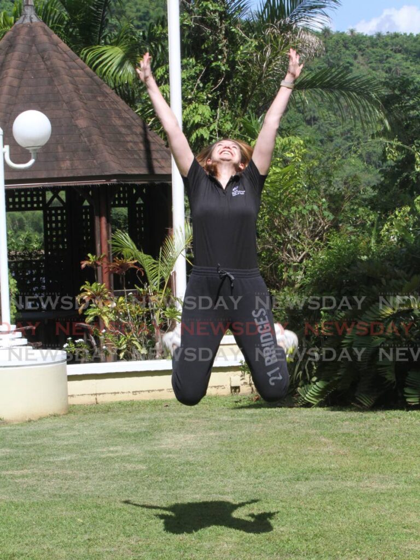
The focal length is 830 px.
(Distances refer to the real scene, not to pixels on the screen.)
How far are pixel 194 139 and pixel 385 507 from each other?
11600mm

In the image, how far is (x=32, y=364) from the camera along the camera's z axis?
991 centimetres

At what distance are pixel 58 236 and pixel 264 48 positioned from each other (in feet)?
18.5

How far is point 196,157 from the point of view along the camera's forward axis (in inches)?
217

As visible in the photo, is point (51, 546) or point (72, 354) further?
point (72, 354)

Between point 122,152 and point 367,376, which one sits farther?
point 122,152

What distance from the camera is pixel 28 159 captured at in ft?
40.7

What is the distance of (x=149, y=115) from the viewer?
17469mm

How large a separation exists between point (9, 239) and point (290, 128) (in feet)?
24.3

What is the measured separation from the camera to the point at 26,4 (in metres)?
14.3

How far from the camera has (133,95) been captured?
1814 cm

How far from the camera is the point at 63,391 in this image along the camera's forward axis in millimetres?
10414

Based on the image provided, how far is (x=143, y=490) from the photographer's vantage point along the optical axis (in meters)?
6.49

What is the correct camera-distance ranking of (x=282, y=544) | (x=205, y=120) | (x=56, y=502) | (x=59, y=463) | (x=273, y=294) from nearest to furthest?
(x=282, y=544)
(x=56, y=502)
(x=59, y=463)
(x=273, y=294)
(x=205, y=120)

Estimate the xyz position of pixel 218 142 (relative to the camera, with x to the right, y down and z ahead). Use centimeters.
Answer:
(6, -91, 549)

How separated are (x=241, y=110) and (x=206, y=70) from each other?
1.09m

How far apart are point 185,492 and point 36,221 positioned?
37.5 m

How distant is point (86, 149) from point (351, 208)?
4.76m

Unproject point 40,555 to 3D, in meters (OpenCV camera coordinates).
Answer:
(-1.03, 1.68, 5.03)

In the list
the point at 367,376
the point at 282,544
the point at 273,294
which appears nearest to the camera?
the point at 282,544

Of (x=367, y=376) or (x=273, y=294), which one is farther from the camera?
(x=273, y=294)

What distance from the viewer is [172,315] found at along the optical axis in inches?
455

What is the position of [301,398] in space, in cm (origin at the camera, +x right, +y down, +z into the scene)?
(115, 149, 1037)
